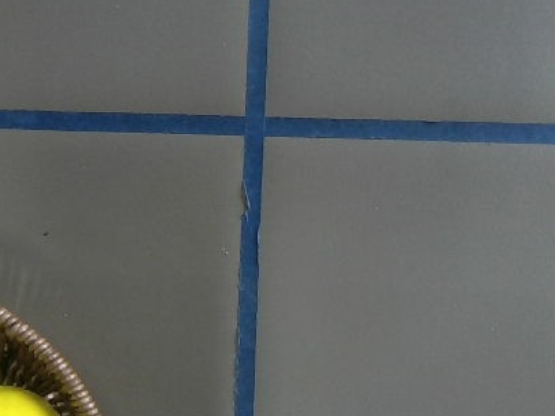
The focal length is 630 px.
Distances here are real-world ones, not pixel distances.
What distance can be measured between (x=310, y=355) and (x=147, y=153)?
0.14m

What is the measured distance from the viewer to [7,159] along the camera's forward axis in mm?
336

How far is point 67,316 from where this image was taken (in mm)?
337

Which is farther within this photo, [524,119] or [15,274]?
[15,274]

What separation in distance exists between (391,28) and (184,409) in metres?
0.23

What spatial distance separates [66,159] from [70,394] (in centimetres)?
12.1

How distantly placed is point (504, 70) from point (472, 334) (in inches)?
5.28

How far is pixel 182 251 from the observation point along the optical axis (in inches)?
13.07

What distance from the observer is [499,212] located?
32.0 centimetres

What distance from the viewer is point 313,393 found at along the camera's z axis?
0.33 meters

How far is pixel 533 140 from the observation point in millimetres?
318

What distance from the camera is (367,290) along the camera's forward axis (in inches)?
12.85

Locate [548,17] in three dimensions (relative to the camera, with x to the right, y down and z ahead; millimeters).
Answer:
(134, -94, 315)

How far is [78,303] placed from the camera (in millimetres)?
336

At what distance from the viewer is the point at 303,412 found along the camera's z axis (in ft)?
1.09

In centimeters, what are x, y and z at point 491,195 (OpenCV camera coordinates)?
(10.8, -0.7, 32.0)

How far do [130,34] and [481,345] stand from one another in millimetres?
241

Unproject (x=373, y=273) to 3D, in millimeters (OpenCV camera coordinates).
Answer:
(49, 34, 326)

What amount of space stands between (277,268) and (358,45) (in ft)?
0.40
